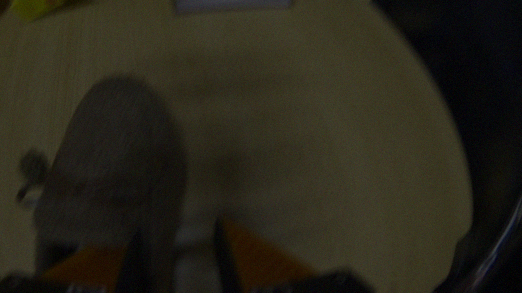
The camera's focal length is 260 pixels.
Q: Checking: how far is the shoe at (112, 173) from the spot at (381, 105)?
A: 27 centimetres
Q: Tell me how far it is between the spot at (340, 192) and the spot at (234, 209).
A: 10 centimetres
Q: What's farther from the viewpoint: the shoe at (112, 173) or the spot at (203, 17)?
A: The spot at (203, 17)
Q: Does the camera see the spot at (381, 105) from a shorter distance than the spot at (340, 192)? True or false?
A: False
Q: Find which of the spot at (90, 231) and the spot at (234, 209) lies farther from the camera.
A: The spot at (234, 209)
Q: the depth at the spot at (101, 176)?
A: 12 centimetres
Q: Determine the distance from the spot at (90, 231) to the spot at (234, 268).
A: 7 centimetres
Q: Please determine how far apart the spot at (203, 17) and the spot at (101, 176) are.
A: 24 centimetres
